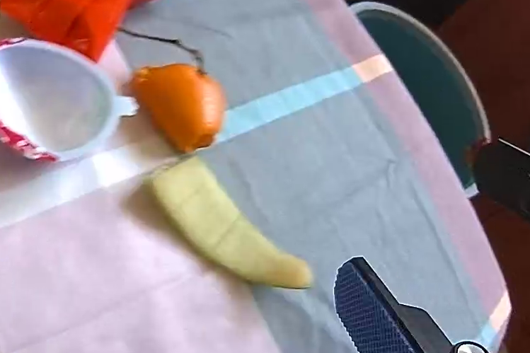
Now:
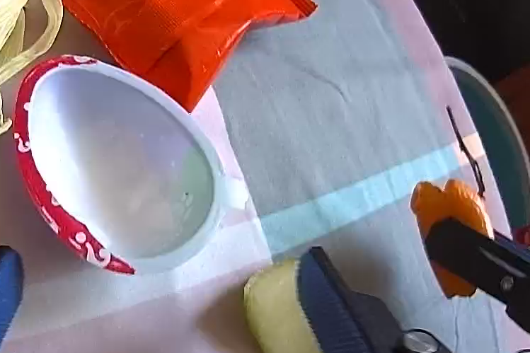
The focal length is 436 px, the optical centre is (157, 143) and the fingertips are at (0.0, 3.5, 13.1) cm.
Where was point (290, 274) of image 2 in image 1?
[189, 167]
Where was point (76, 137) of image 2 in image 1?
[18, 89]
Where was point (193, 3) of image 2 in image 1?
out of view
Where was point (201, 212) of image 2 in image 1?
[102, 122]
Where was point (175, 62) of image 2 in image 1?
[80, 31]
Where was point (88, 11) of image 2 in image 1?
[17, 8]
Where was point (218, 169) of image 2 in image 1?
[113, 94]
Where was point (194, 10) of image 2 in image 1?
out of view
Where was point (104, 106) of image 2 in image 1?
[36, 68]
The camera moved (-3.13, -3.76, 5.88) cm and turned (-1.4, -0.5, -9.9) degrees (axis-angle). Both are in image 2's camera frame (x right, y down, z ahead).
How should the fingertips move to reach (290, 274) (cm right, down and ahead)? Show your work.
Same point in image 1: (189, 167)
Lens distortion: too large to triangulate
Depth by eye ≈ 14.3 cm
Right of the camera ≈ 4.7 cm
Down from the camera ≈ 4.6 cm
Offset = (right, down, depth) - fingertips = (4.7, 4.6, 14.3) - (0.0, 3.5, 13.1) = (4.7, 1.1, 1.2) cm
Between the fingers? maybe
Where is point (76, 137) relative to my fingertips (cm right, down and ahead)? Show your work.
Same point in image 1: (18, 89)
Lens distortion: small
Without the rotation = (18, 89) rotated by (1.4, 0.5, 9.9) degrees = (34, 56)
Disparity in y = 56 - 137 = -81 px
Pixels from centre = 56 - 143 = -87 px
Depth = (focal length * move down - pixels from centre * move ahead) / disparity = (436 * (-3.76) - (-87) * 5.88) / (-81) = (-1639.36 - (-511.56)) / (-81) = -1127.8 / (-81) = 13.9 cm
Right of the camera = (x - centre x) * depth / focal length = (76 - 157) * 13.9 / 436 = -2.6 cm
Down from the camera = (y - centre y) * depth / focal length = (137 - 143) * 13.9 / 436 = -0.2 cm
Offset = (right, down, depth) - fingertips = (-2.6, -0.2, 13.9) - (0.0, 3.5, 13.1) = (-2.6, -3.7, 0.8) cm
Between the fingers? no
